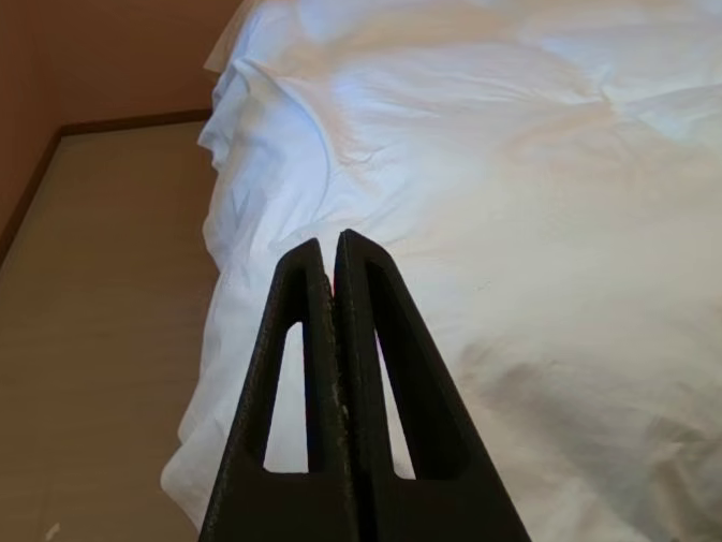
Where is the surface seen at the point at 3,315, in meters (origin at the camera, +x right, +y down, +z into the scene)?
(-0.820, 0.100, 1.505)

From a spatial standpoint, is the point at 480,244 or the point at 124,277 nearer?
the point at 480,244

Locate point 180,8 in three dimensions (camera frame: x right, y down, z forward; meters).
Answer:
(-0.640, -0.929, 2.426)

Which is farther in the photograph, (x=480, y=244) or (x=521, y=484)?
(x=480, y=244)

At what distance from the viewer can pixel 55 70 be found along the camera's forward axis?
2.418m

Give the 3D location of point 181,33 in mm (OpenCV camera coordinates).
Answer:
(-650, -856, 2476)

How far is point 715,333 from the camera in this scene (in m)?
0.515

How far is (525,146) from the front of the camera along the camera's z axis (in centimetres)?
68.8

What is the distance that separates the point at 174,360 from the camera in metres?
1.374

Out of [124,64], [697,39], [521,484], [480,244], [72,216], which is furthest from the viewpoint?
[124,64]

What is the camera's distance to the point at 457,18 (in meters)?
1.193

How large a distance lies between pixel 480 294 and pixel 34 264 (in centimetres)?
148.3

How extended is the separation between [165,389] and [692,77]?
978 millimetres

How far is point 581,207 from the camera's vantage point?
59.8 centimetres

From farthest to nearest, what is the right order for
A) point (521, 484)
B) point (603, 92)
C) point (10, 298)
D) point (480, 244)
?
1. point (10, 298)
2. point (603, 92)
3. point (480, 244)
4. point (521, 484)

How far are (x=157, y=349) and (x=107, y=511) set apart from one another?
41.8 centimetres

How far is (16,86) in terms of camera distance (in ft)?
6.693

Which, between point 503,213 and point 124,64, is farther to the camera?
point 124,64

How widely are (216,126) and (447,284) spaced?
744 mm

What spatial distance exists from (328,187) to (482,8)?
28.19 inches

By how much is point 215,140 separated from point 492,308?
774 millimetres

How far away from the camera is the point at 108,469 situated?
3.670 ft

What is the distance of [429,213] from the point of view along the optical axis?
0.607 m
